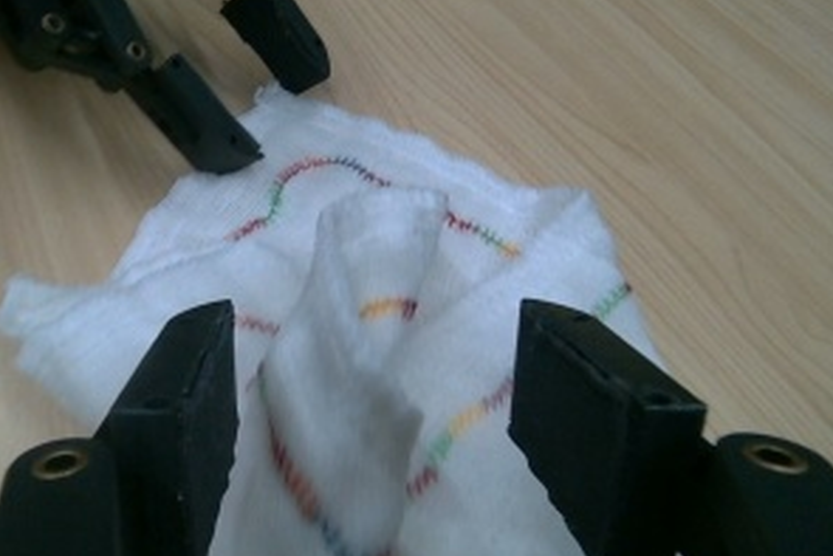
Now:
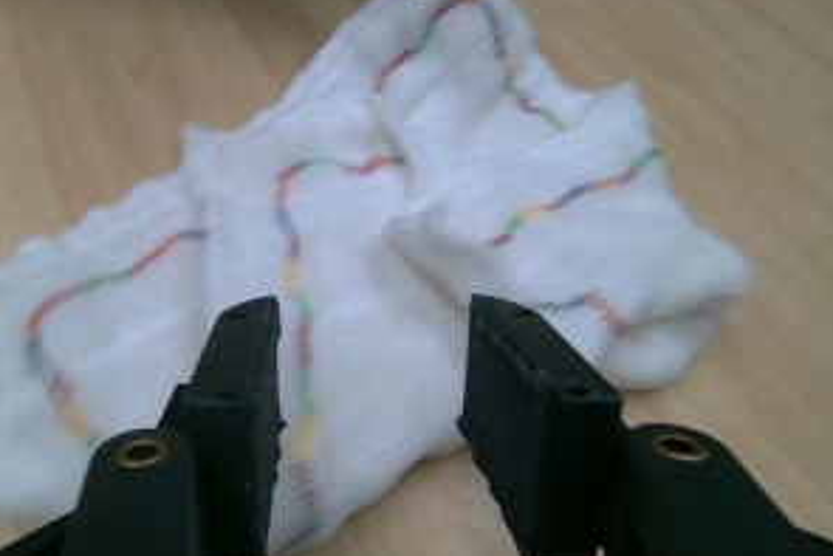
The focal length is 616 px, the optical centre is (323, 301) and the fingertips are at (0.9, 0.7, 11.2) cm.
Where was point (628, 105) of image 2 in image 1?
[585, 229]
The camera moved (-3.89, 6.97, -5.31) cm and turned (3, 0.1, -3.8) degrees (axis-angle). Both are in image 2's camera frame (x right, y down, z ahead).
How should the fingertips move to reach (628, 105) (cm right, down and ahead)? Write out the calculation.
Same point in image 1: (585, 229)
Lens distortion: small
With the camera's turn undone = (585, 229) rotated by (-3, -0.1, 3.8) degrees = (586, 279)
Shift in y = 279 - 105 = 174 px
Pixels from centre = 279 - 301 = -22 px
Depth = (focal length · move down - pixels from centre · move ahead) / shift = (616 · 6.97 - (-22) · (-5.31)) / 174 = (4293.52 - 116.82) / 174 = 4176.7 / 174 = 24.0 cm
Right of the camera = (x - centre x) · depth / focal length = (628 - 323) · 24.0 / 616 = 11.9 cm
Down from the camera = (y - centre y) · depth / focal length = (105 - 301) · 24.0 / 616 = -7.6 cm
Offset = (right, down, depth) - fingertips = (11.9, -7.6, 24.0) - (0.9, 0.7, 11.2) = (11.0, -8.3, 12.8) cm
Would closing now pinch that exact spot? no
